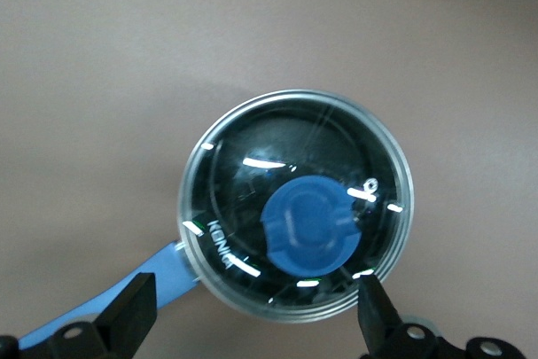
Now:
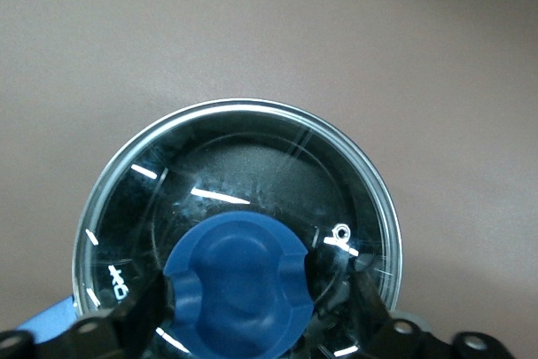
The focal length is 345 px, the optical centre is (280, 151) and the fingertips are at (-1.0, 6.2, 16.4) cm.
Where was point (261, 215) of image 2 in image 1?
[321, 178]
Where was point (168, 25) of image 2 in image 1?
[208, 18]
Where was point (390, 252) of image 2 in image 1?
[403, 197]
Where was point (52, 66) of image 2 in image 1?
[114, 61]
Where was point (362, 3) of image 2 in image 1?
out of view
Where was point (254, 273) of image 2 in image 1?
[319, 216]
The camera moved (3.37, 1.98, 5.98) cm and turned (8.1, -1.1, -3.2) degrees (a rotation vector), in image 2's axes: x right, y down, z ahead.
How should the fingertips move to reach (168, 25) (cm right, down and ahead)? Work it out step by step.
Match in image 1: (208, 18)
Lens distortion: small
With the camera's turn undone = (208, 18) rotated by (-8.1, 1.1, 3.2) degrees = (224, 68)
Parallax in x = 224 - 168 = 56 px
Pixels from centre = 224 - 280 = -56 px
Depth = (focal length × move right - pixels from centre × move ahead) / parallax = (345 × 3.37 - (-56) × 5.98) / 56 = (1162.65 - (-334.88)) / 56 = 1497.53 / 56 = 26.7 cm
Right of the camera = (x - centre x) × depth / focal length = (168 - 280) × 26.7 / 345 = -8.7 cm
Down from the camera = (y - centre y) × depth / focal length = (25 - 151) × 26.7 / 345 = -9.8 cm
Offset = (right, down, depth) - fingertips = (-8.7, -9.8, 26.7) - (-1.0, 6.2, 16.4) = (-7.7, -16.0, 10.3) cm
If I closed now, would that point be between the fingertips? no
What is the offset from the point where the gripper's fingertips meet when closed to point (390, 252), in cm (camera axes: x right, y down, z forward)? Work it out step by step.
Match in image 1: (403, 197)
Lens distortion: small
With the camera's turn undone = (403, 197) rotated by (-8.1, 1.1, 3.2) degrees = (410, 256)
Parallax in x = 410 - 390 = 20 px
Pixels from centre = 410 - 280 = 130 px
Depth = (focal length × move right - pixels from centre × move ahead) / parallax = (345 × 3.37 - 130 × 5.98) / 20 = (1162.65 - 777.4) / 20 = 385.25 / 20 = 19.3 cm
Right of the camera = (x - centre x) × depth / focal length = (390 - 280) × 19.3 / 345 = 6.2 cm
Down from the camera = (y - centre y) × depth / focal length = (252 - 151) × 19.3 / 345 = 5.7 cm
Offset = (right, down, depth) - fingertips = (6.2, 5.7, 19.3) - (-1.0, 6.2, 16.4) = (7.2, -0.5, 2.9) cm
If I closed now, would that point be between the fingertips? no
